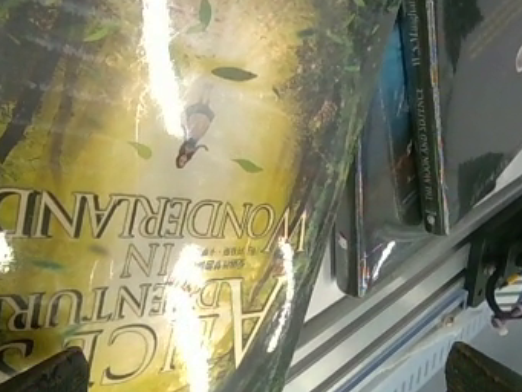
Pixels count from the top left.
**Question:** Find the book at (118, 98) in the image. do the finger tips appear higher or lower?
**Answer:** lower

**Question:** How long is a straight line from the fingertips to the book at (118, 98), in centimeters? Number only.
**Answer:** 7.0

